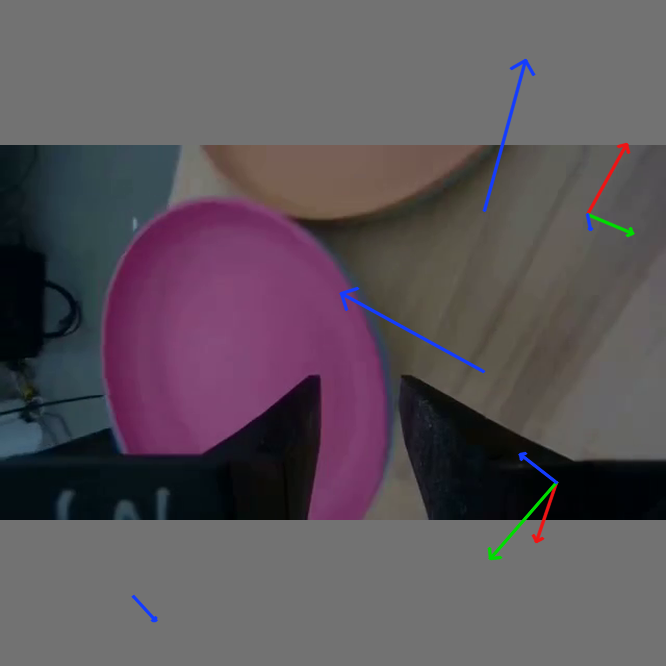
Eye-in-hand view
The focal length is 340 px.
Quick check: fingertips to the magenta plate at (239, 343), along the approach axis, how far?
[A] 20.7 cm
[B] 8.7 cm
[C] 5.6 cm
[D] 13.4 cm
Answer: [B]
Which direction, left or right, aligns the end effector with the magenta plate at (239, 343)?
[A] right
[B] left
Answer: [B]
